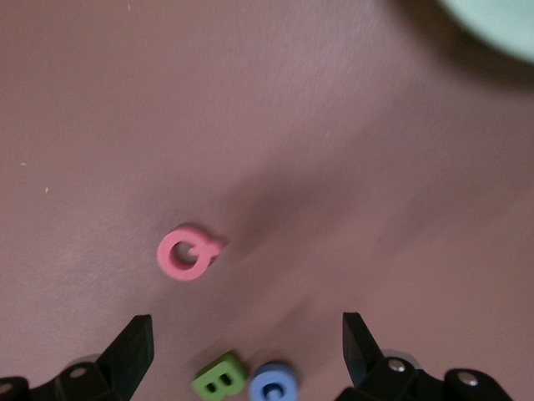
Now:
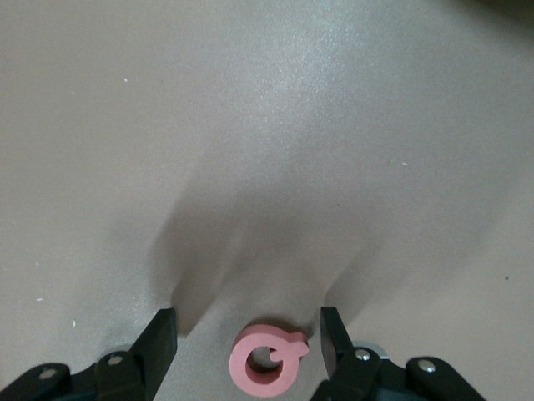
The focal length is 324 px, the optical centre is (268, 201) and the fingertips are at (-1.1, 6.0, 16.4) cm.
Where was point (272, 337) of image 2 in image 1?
[195, 237]
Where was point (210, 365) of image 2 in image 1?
[145, 248]
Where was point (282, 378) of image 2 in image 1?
[195, 268]
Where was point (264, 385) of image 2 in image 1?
[180, 270]
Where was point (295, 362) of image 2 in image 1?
[207, 259]
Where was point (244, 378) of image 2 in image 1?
[167, 261]
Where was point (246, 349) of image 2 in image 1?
[174, 239]
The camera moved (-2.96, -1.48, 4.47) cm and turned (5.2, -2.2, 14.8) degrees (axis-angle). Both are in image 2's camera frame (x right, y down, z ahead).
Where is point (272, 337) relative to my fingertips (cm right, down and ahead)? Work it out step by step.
Match in image 1: (195, 237)
Lens distortion: small
Without the rotation = (195, 237) rotated by (-5.2, 2.2, -14.8) degrees = (222, 283)
Parallax in y = 283 - 337 = -54 px
Pixels from centre = 283 - 201 = 82 px
Depth = (focal length * move down - pixels from centre * move ahead) / parallax = (324 * (-1.48) - 82 * 4.47) / (-54) = (-479.52 - 366.54) / (-54) = -846.06 / (-54) = 15.7 cm
Right of the camera = (x - centre x) * depth / focal length = (272 - 268) * 15.7 / 324 = 0.2 cm
Down from the camera = (y - centre y) * depth / focal length = (337 - 201) * 15.7 / 324 = 6.6 cm
Offset = (right, down, depth) - fingertips = (0.2, 6.6, 15.7) - (-1.1, 6.0, 16.4) = (1.3, 0.6, -0.7) cm
Is that point where the fingertips would close? yes
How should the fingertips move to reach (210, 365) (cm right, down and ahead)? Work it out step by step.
Match in image 1: (145, 248)
Lens distortion: small
Without the rotation = (145, 248) rotated by (-5.2, 2.2, -14.8) degrees = (176, 306)
Parallax in y = 306 - 365 = -59 px
Pixels from centre = 306 - 201 = 105 px
Depth = (focal length * move down - pixels from centre * move ahead) / parallax = (324 * (-1.48) - 105 * 4.47) / (-59) = (-479.52 - 469.35) / (-59) = -948.87 / (-59) = 16.1 cm
Right of the camera = (x - centre x) * depth / focal length = (210 - 268) * 16.1 / 324 = -2.9 cm
Down from the camera = (y - centre y) * depth / focal length = (365 - 201) * 16.1 / 324 = 8.1 cm
Offset = (right, down, depth) - fingertips = (-2.9, 8.1, 16.1) - (-1.1, 6.0, 16.4) = (-1.8, 2.1, -0.3) cm
Is that point where the fingertips would close? no
